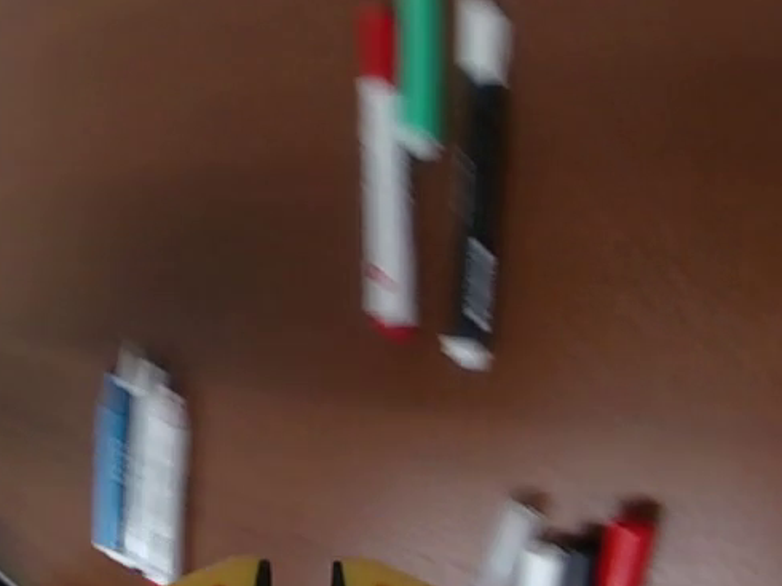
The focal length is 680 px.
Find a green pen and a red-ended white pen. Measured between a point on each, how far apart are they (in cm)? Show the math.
Green pen: pixel (420, 69), depth ~ 28.1 cm
Red-ended white pen: pixel (383, 163), depth ~ 28.5 cm
Offset across the image ~ 4.4 cm
Depth offset = 28.5 - 28.1 = 0.4 cm
Total distance = sqrt(offset across the image**2 + depth offset**2) = sqrt(4.4**2 + 0.4**2) = 4.4 cm
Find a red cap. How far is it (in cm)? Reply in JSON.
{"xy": [375, 24], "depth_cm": 29.5}
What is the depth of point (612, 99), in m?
0.239
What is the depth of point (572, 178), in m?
0.248
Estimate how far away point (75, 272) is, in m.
0.452
